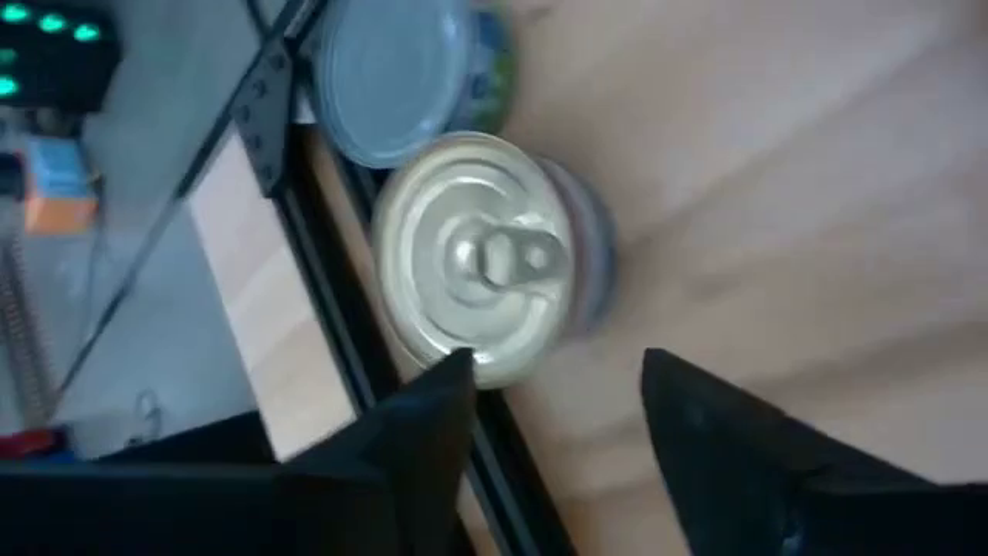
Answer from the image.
Check whether the end effector's approach axis comes within 0.04 m of the gold pull-tab tin near (470, 254). Reply YES or NO. YES
Calculate the end-effector-frame translation, excluding approach, that aligns the gripper with the grey-lidded tin near (392, 77). I need it in m. A rough figure will do. left: 0.05; up: 0.06
how far ahead along the gripper direction is the grey-lidded tin near (392, 77)
I need it in m. A rough figure will do. Digits only. 0.12
how far ahead of the gripper tips is the gold pull-tab tin near (470, 254) along its axis
I need it in m. A rough figure will do. Digits only. 0.07
